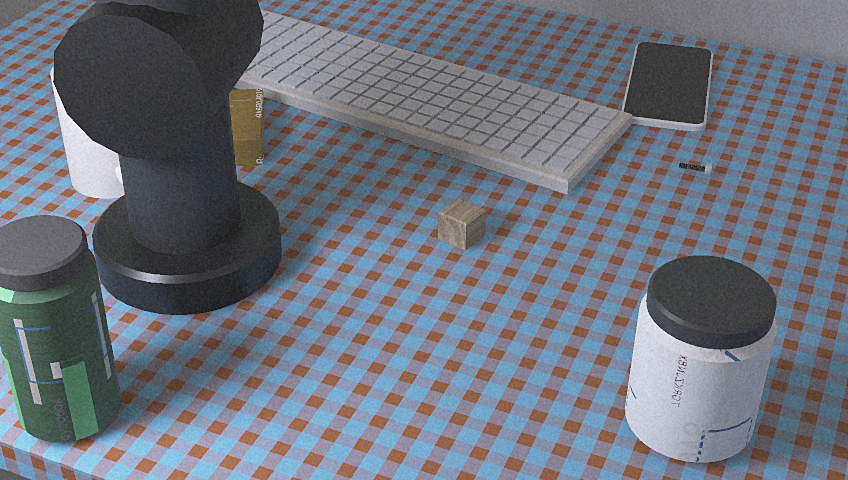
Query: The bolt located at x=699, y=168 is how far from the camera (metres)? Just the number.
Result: 0.987
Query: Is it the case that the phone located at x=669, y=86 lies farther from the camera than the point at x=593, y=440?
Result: yes
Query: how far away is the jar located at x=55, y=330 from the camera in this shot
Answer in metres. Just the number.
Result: 0.680
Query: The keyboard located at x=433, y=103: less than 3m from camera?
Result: yes
